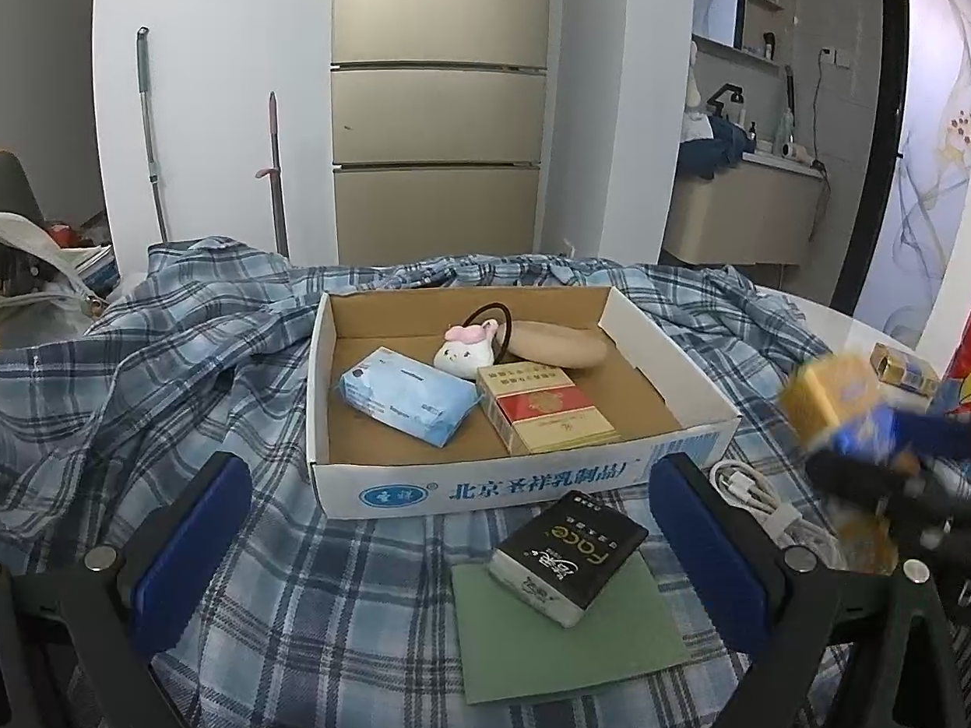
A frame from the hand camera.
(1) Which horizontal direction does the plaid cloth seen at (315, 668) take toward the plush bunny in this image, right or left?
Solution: Right
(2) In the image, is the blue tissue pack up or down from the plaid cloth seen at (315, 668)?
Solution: Up
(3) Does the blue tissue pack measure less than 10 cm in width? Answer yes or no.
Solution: Yes
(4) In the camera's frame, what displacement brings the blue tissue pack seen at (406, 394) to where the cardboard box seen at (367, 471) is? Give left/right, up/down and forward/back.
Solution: Left by 1 cm, down by 2 cm and back by 8 cm
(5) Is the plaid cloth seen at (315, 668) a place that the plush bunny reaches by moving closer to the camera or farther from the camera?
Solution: Closer
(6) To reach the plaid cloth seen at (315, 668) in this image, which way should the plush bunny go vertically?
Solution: Down
